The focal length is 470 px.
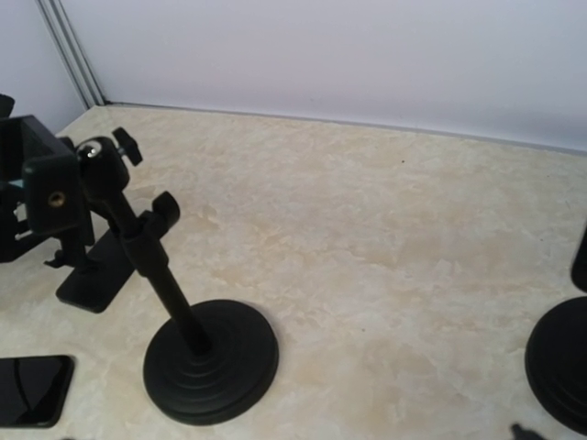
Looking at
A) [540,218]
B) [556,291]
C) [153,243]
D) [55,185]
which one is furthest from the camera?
[540,218]

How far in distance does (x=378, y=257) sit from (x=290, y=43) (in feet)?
1.10

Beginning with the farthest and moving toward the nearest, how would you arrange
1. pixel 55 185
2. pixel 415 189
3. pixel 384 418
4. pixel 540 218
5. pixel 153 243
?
pixel 415 189, pixel 540 218, pixel 384 418, pixel 153 243, pixel 55 185

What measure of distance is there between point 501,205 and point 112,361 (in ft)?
1.29

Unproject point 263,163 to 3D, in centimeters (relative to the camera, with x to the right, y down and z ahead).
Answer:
(-3.1, -7.0, 57.3)

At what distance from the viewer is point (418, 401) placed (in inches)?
12.24

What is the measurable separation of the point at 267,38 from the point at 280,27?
0.098ft

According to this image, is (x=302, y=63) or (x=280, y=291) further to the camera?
(x=302, y=63)

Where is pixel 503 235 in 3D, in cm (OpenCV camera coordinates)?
(19.6, 1.4, 40.7)

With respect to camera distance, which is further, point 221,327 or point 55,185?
point 221,327

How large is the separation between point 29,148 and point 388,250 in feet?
1.02

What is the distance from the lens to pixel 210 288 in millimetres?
434

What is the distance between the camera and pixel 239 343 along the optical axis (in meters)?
0.36

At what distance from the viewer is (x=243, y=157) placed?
1.943ft

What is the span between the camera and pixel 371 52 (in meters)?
0.55

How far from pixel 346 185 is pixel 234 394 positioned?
26.4cm

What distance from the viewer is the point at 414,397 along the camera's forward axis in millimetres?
313

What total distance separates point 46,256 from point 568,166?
0.60m

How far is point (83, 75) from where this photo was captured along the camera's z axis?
2.778ft

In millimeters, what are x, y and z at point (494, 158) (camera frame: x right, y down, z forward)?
(227, -69, 490)

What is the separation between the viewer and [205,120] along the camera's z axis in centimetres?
69.5

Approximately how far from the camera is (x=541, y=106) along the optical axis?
1.600ft

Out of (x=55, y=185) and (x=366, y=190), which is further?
(x=366, y=190)
